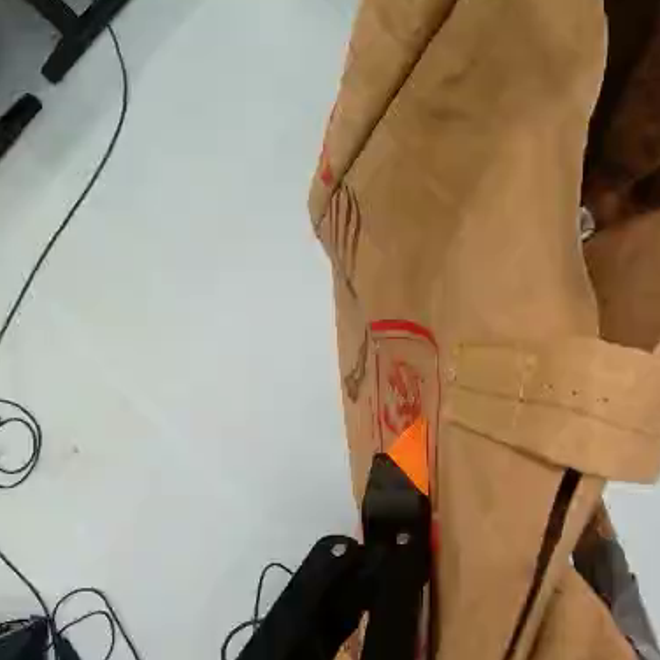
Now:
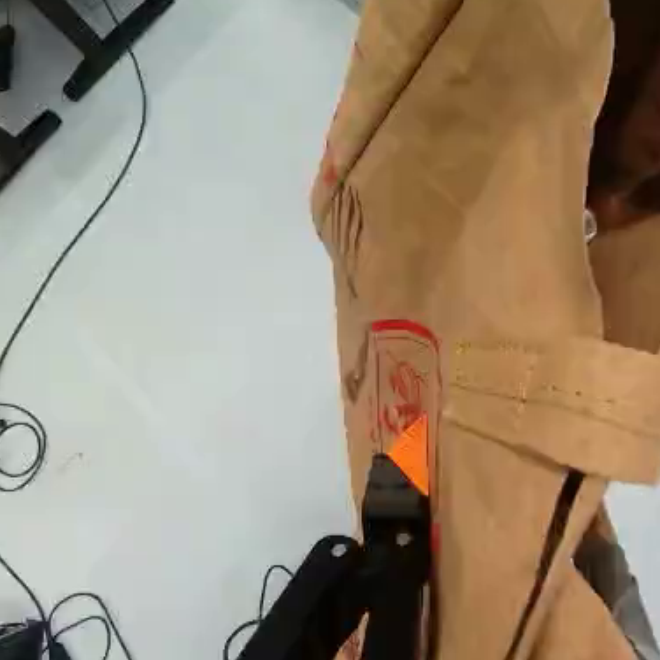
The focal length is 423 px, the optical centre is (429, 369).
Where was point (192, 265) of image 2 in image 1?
[181, 252]
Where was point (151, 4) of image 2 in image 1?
out of view
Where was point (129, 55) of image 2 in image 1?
[107, 32]
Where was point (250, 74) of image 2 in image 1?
[233, 47]
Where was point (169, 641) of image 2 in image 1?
[173, 635]
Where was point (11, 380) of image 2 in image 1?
[3, 374]
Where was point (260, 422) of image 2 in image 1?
[257, 413]
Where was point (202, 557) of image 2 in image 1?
[203, 551]
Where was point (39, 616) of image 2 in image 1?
[43, 613]
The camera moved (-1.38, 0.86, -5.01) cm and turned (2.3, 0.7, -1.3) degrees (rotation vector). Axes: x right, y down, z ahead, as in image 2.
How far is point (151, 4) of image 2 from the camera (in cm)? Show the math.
In image 1: out of view, so can't triangulate
Depth by eye ≈ 161.8 cm
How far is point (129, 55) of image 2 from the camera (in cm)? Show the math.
In image 1: (107, 32)
Lens distortion: too large to triangulate
Depth by eye ≈ 162.3 cm
